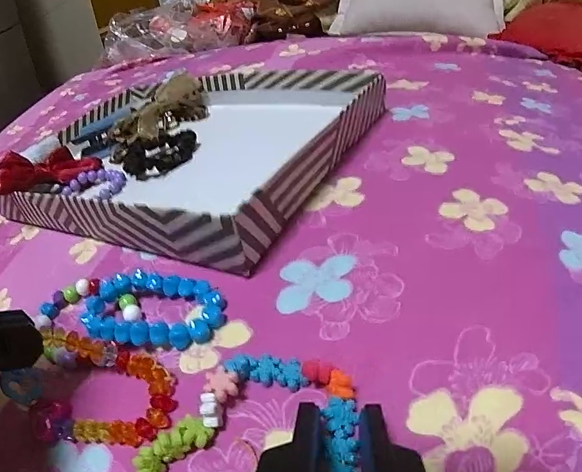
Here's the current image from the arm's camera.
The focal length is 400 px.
Q: Quick check: how far is pixel (574, 67) from the tray at (198, 242)?
1) 258.1 cm 2) 130.7 cm 3) 66.2 cm
A: 3
Q: Between the tray at (198, 242) and pixel (93, 50), how much farther out is the latter?
1) 21.0 cm 2) 123.8 cm 3) 38.0 cm 4) 68.5 cm
A: 2
Q: Range to pixel (42, 410)?
1) 6.7 cm 2) 14.4 cm
A: 2
